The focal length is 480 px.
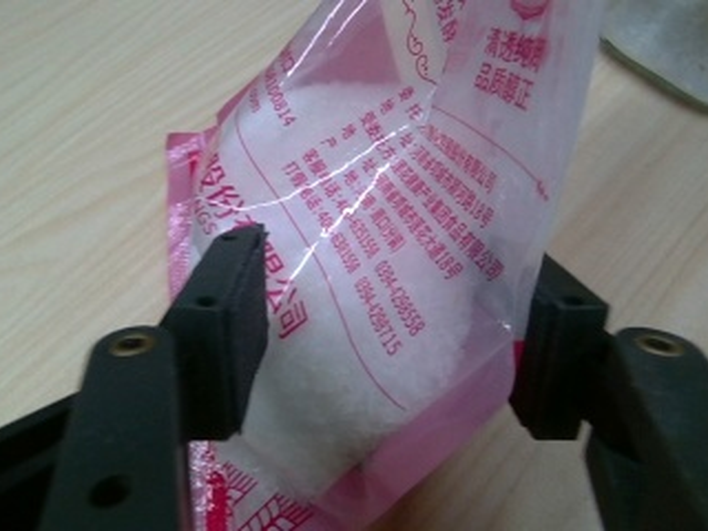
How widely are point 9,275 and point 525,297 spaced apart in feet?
0.595

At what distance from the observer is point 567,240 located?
0.147 meters

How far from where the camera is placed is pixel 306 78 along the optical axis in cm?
12.3

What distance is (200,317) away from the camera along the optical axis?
0.072 m

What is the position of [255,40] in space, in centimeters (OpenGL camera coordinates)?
(-4.9, 11.2, -23.7)

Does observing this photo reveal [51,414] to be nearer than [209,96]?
Yes

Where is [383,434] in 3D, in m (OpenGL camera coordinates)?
(0.006, -0.033, -0.094)

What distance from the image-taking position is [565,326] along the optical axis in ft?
0.242

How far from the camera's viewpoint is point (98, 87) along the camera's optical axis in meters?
0.235

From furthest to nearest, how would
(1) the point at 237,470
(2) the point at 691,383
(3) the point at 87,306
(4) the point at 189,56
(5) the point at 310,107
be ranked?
(4) the point at 189,56
(3) the point at 87,306
(5) the point at 310,107
(1) the point at 237,470
(2) the point at 691,383

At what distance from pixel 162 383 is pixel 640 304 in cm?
12.5

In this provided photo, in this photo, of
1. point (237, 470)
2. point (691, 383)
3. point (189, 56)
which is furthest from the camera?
point (189, 56)

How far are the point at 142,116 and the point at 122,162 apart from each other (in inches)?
1.18

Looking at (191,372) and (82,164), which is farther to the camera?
(82,164)

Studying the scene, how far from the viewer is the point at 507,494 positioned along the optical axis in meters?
0.113

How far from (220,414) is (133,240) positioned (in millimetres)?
119

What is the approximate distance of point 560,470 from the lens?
11.4 centimetres

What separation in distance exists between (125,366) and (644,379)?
6.9 cm

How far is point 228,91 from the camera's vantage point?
216mm

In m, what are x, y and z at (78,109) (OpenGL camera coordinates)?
(-0.133, 0.076, -0.227)

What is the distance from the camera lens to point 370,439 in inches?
3.70

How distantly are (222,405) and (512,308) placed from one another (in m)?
0.050
